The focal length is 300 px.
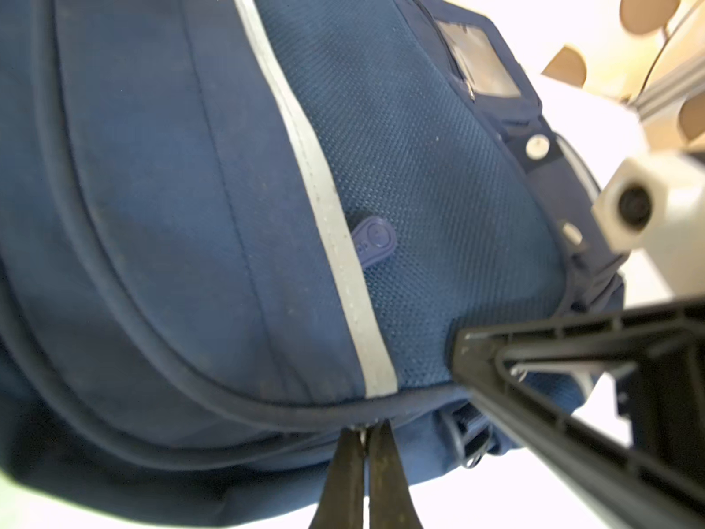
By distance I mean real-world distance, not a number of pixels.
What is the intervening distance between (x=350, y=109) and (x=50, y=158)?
91mm

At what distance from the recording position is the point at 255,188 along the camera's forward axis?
88 millimetres

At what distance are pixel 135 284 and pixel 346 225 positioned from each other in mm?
59

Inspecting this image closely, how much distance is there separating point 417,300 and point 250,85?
87mm

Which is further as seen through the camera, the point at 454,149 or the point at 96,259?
the point at 454,149

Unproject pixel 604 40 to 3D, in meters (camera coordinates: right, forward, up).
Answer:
(0.364, 0.404, 0.302)

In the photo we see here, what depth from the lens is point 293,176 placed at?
0.092 meters

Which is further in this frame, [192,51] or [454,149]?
[454,149]

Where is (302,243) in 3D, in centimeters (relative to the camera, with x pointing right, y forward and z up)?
(-1.5, 9.0, 0.6)

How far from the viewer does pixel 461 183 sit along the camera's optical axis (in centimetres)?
12.8

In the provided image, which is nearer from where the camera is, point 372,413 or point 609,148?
point 372,413

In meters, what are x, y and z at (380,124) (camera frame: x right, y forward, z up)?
(0.012, 0.123, 0.055)

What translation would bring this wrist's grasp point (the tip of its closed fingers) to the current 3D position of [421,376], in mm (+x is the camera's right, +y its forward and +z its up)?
(18, 2, 15)

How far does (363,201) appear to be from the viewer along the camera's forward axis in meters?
0.104

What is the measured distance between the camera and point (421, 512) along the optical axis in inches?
8.26

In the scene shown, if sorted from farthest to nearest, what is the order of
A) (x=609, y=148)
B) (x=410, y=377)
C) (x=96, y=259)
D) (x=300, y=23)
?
(x=609, y=148)
(x=300, y=23)
(x=410, y=377)
(x=96, y=259)

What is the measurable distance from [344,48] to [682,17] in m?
0.568

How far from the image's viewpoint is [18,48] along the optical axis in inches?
3.30

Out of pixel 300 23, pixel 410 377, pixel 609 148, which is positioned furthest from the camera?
pixel 609 148

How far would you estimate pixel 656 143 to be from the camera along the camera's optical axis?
1.618ft

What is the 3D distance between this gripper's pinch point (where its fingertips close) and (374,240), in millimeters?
58

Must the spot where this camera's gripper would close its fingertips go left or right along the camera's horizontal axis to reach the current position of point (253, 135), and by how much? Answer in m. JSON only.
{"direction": "left", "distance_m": 0.035}

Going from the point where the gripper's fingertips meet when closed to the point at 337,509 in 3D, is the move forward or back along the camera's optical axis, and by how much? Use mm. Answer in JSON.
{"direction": "back", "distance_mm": 35}

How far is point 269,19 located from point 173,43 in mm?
40

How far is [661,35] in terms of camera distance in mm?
399

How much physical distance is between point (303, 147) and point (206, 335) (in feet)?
0.198

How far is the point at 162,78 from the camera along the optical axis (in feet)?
0.294
